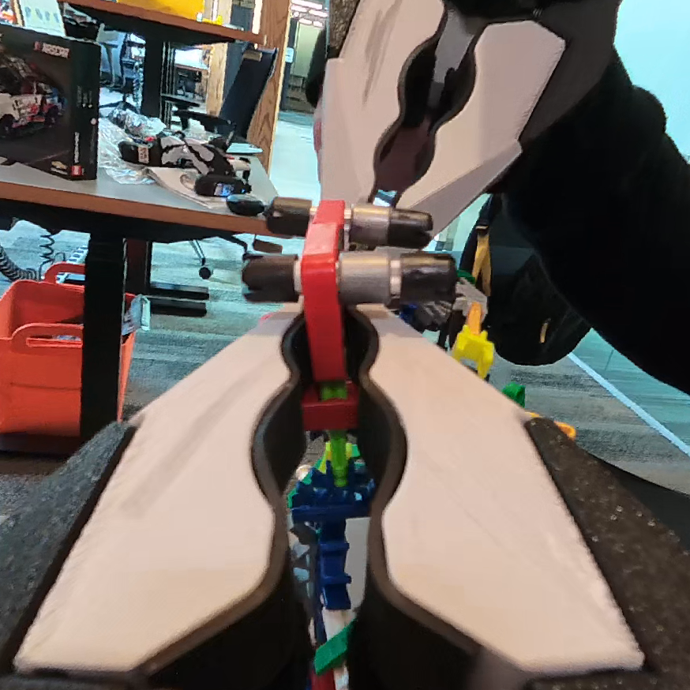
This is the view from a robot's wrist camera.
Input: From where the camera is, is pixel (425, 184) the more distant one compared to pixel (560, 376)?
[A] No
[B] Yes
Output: A
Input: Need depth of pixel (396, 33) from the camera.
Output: 0.2 meters
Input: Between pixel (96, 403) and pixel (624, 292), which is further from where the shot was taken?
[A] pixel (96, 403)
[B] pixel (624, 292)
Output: A
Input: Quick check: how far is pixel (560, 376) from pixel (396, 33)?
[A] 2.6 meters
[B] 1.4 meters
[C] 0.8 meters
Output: A
